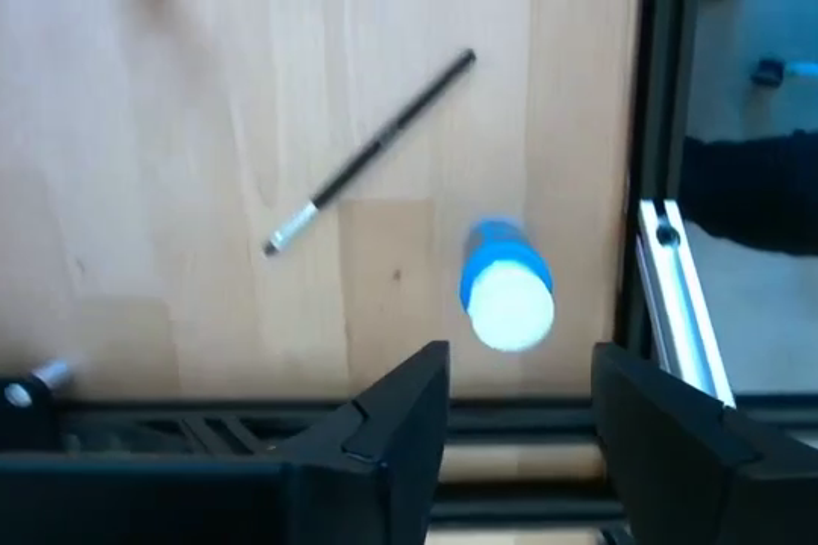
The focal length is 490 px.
If the picture were flipped upside down, would the blue paint bottle near (506, 288) be above the thin dark paintbrush? yes
If this photo were flipped vertically, top to bottom, would the thin dark paintbrush be on the left or right side of the blue paint bottle near (506, 288)? left
Assuming identical actual sizes, which would cover fewer pixels: the thin dark paintbrush or the blue paint bottle near (506, 288)? the thin dark paintbrush
Which way would you flick the blue paint bottle near (506, 288), left or right from the camera's view, to shrink its gap to the thin dark paintbrush? left
